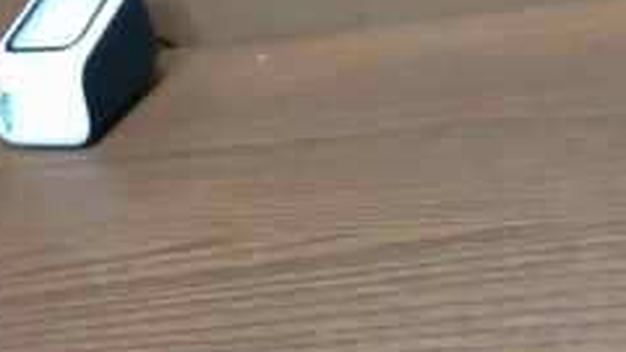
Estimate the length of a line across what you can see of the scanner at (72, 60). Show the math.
True size ≈ 10.8 cm
Edges: (23, 12), (125, 113)
Size in the image = √((125 - 23)² + (113 - 12)²) = 144 px
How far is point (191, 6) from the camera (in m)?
0.694
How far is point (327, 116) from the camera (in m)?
0.543
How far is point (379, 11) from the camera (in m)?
0.653
